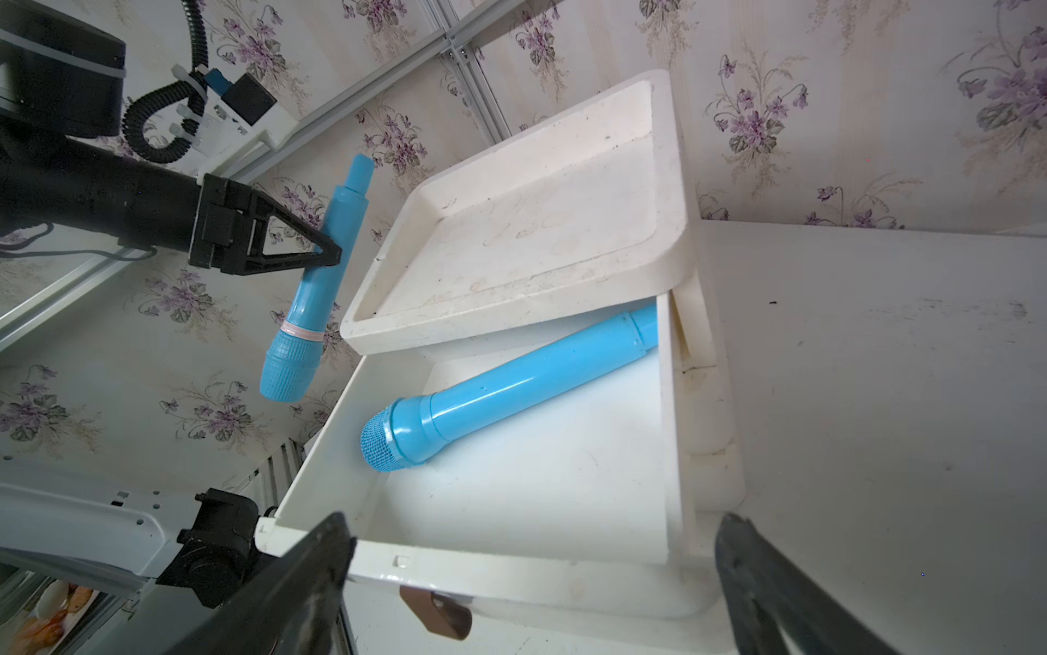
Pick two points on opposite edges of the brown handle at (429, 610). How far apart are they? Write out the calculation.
Real size ≈ 3.6 cm
Edge pixels: (403, 600), (471, 627)
Size in pixels = sqrt((471 - 403)^2 + (627 - 600)^2) = 73 px
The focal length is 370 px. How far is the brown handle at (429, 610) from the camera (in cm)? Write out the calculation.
Depth = focal length * real size / size in pixels = 370 * 3.6 / 73 = 18.2 cm
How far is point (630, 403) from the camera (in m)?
0.233
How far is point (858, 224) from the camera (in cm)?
48.0
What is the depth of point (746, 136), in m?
0.514
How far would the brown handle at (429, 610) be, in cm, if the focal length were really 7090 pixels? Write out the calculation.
Depth = focal length * real size / size in pixels = 7090 * 3.6 / 73 = 349.6 cm
